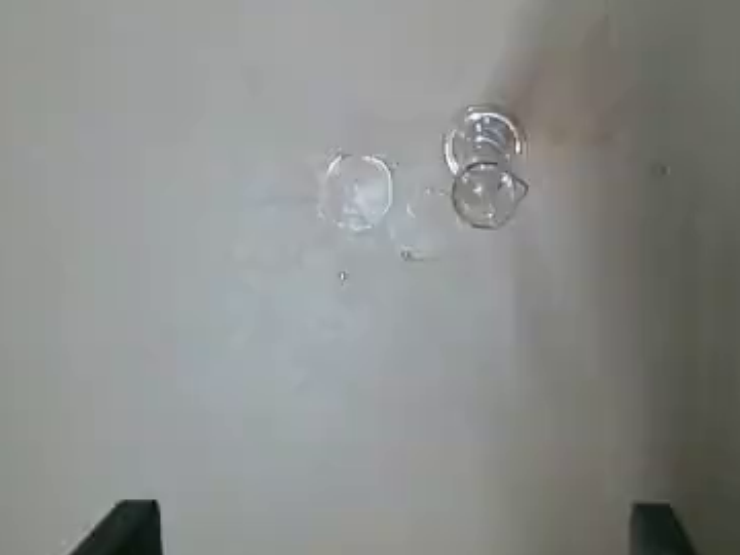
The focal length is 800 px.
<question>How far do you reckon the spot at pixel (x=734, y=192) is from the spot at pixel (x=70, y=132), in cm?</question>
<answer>about 49.2 centimeters</answer>
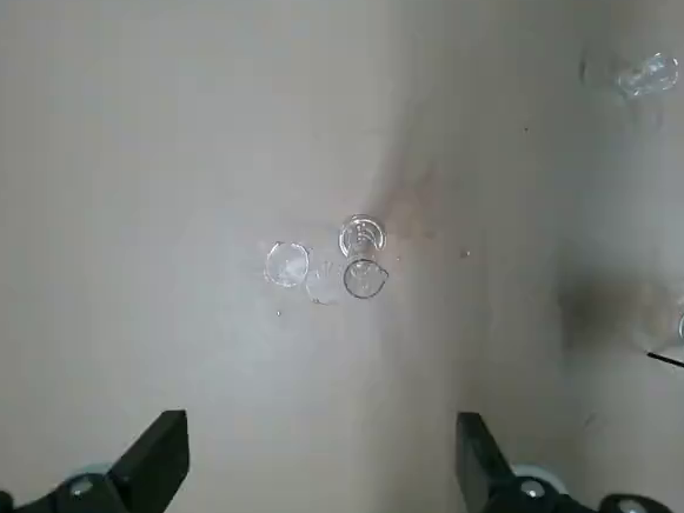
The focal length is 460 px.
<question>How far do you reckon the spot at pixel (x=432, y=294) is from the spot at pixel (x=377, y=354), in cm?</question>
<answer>about 10.8 centimeters</answer>
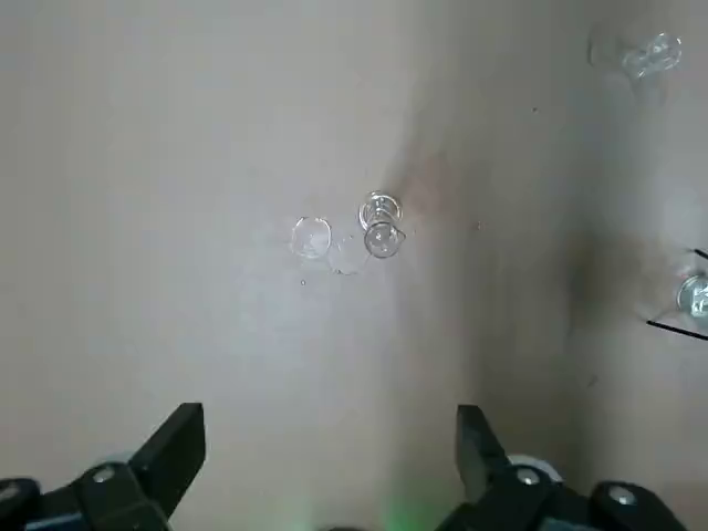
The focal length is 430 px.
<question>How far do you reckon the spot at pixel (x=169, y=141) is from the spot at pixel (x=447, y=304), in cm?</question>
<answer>about 43.9 centimeters</answer>
